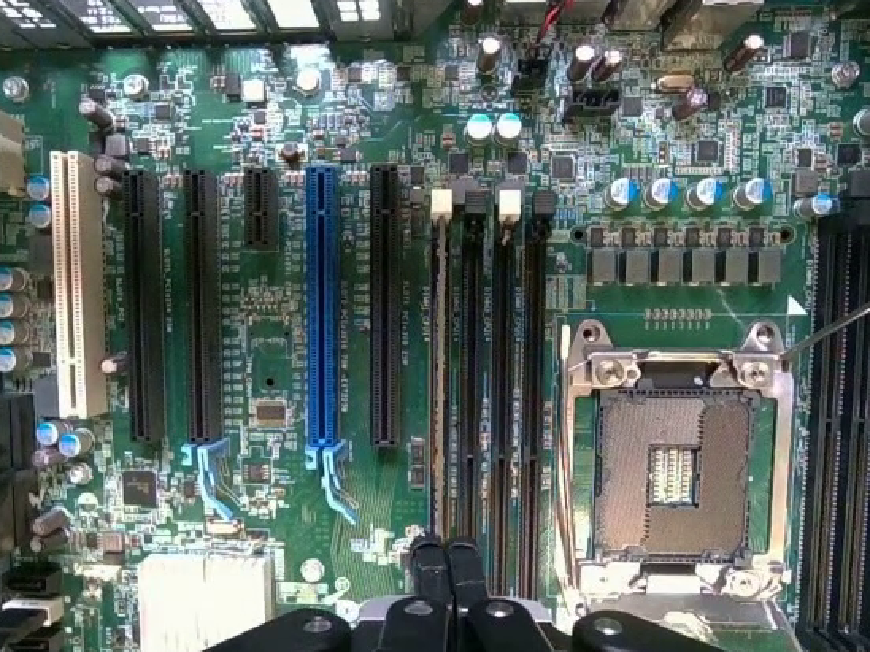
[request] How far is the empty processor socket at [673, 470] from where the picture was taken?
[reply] Approximately 20.7 centimeters.
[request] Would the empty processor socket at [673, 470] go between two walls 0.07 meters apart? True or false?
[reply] True.
